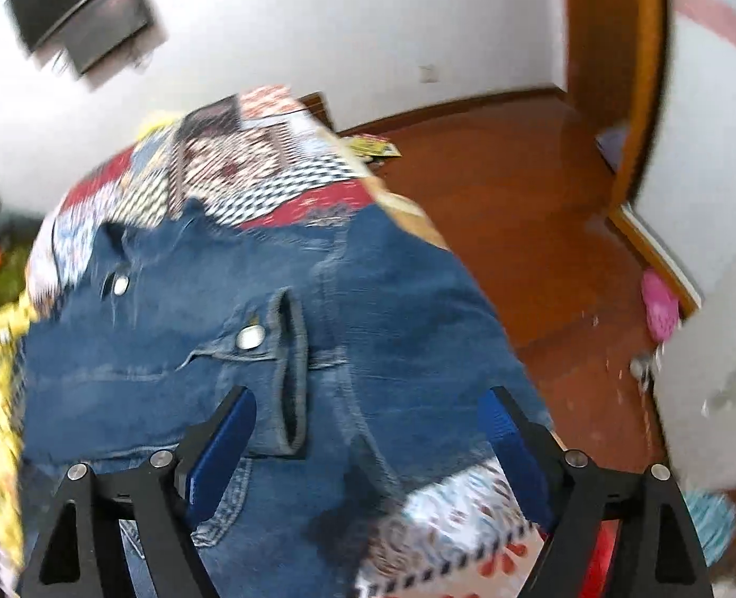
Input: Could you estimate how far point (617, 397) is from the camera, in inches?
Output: 25.5 in.
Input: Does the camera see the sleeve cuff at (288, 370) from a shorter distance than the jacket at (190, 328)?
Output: Yes.
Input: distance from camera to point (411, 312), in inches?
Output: 9.1 in.
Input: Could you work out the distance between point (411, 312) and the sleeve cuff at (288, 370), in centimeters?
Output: 9.5 cm.
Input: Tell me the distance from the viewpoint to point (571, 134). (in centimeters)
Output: 129.3 cm.
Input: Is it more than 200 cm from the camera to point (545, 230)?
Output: No.
